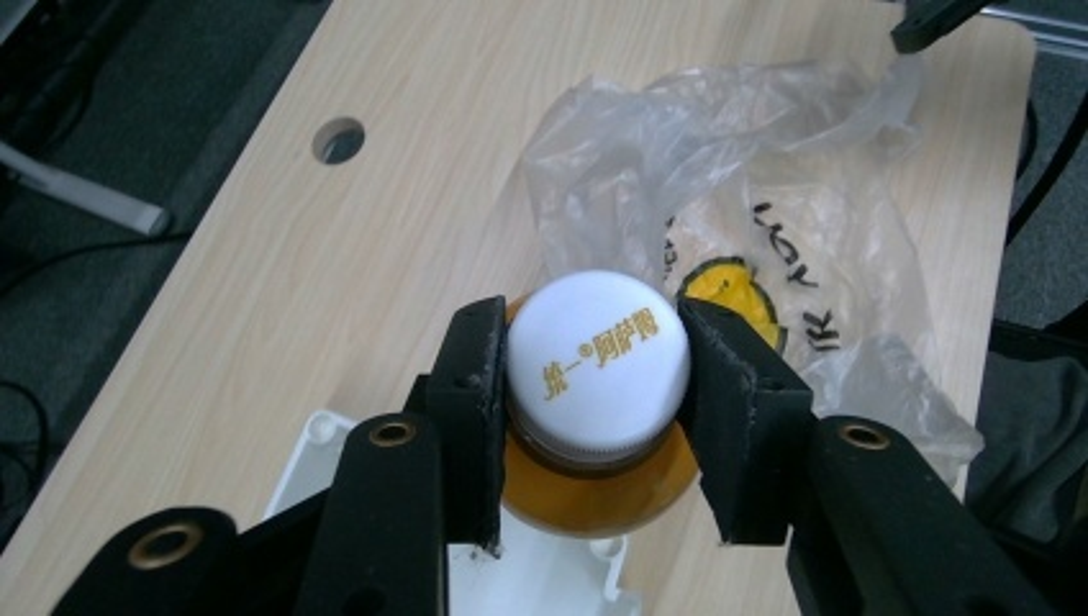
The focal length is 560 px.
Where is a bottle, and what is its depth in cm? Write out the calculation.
Position in the image: (601, 468)
Endpoints: (598, 538), (606, 273)
Size in the image = sqrt((606 - 598)**2 + (538 - 273)**2) = 265 px
Physical size ~ 4.9 cm
Distance = focal length * physical size / size in the image = 560 * 4.9 / 265 = 10.4 cm
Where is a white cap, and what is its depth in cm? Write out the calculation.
Position in the image: (599, 365)
Endpoints: (599, 273), (599, 463)
Size in the image = 463 - 273 = 190 px
Physical size ~ 3.2 cm
Distance = focal length * physical size / size in the image = 560 * 3.2 / 190 = 9.4 cm
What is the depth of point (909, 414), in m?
0.217
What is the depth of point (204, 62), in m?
1.483
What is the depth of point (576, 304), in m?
0.095
